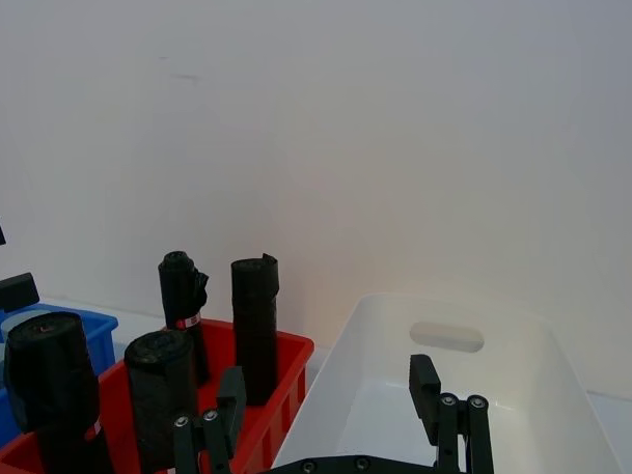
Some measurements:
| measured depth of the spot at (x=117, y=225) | 24 inches. |
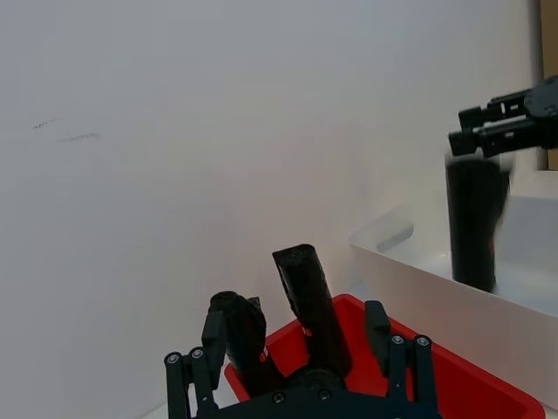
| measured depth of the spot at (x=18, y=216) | 14 inches. |
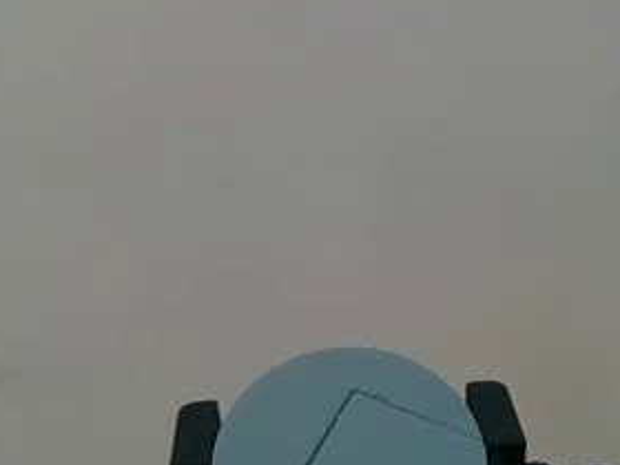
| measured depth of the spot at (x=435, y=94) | 19 inches. |
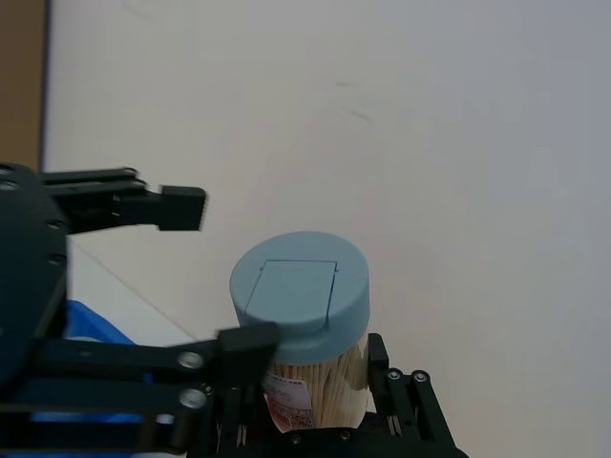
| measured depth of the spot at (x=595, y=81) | 10 inches. |
